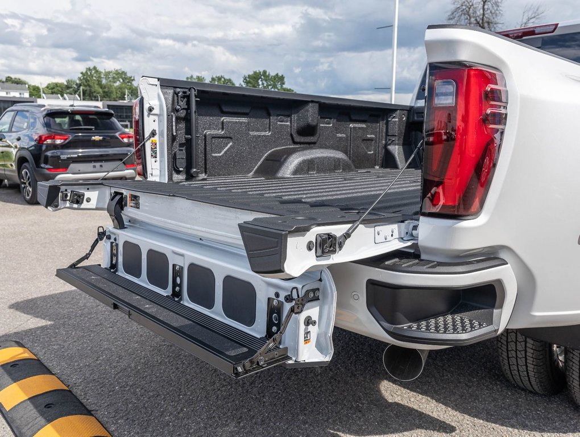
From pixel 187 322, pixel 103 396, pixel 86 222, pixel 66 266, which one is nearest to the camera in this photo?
pixel 187 322

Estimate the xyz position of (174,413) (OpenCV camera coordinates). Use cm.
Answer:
(-59, 100, 269)

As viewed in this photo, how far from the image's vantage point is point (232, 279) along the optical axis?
235cm

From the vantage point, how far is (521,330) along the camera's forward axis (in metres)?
2.27

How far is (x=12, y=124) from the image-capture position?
32.6ft

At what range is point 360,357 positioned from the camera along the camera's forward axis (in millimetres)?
3311

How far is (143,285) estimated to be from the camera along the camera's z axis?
2.91 m

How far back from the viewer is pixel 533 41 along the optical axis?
371 cm

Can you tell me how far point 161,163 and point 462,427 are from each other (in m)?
2.35

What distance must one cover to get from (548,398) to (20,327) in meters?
3.49

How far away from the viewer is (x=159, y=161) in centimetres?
343

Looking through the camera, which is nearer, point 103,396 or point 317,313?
point 317,313

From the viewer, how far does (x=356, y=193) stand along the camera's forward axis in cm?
318

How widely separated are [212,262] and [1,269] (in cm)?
384

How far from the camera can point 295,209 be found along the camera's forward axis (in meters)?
2.29

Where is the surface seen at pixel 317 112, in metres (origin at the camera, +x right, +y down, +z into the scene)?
(0.22, -0.86, 4.27)

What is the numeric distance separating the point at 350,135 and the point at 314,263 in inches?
123

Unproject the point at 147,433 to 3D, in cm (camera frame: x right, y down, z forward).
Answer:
(-68, 103, 252)

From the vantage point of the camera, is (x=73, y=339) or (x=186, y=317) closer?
(x=186, y=317)

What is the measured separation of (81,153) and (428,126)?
8154 millimetres

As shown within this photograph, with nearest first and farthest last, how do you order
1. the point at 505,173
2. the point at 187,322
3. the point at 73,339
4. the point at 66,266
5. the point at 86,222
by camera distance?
the point at 505,173 → the point at 187,322 → the point at 73,339 → the point at 66,266 → the point at 86,222

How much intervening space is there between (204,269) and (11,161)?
28.5 feet

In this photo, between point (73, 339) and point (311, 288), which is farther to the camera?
point (73, 339)
